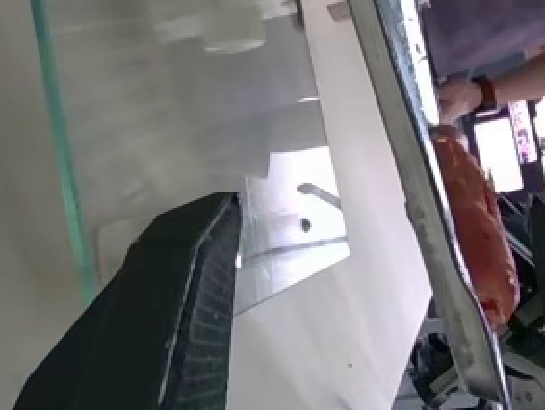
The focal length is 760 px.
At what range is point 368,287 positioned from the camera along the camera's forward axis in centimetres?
46.5

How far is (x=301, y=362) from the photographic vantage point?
1.159 feet

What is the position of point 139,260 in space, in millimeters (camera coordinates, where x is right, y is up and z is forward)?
(-14, -6, 81)

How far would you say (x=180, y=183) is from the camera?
0.915 ft

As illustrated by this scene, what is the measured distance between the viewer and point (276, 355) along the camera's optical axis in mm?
330

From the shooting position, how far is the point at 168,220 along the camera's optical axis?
91 millimetres

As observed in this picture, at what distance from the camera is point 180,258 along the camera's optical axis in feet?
0.264

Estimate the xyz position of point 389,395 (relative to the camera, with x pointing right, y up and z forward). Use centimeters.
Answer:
(7.2, -11.7, 46.8)

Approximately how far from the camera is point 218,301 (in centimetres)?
8.8

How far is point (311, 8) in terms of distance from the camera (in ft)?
1.462

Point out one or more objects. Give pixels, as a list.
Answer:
- tray (376, 27)
